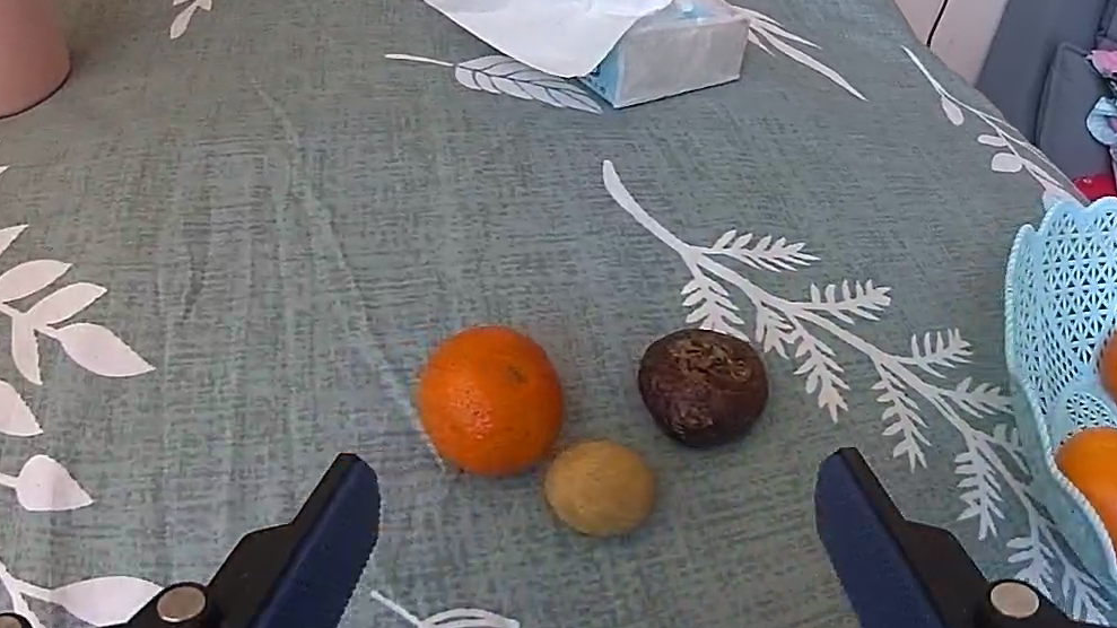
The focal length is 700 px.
Input: Looking at the picture, what's the actual width of the dark wrinkled fruit located at (701,384)?
Output: 3.8 cm, roughly.
Input: Report the depth value at the basket.
Output: Close to 25.5 cm.
Input: Kindly provide the distance between the tissue pack located at (682,48) and the basket located at (1090,271).
Output: About 22.0 cm, straight-line.
Input: How far back from the lens is the tissue pack located at (682,48)?
Output: Depth: 32.3 cm.
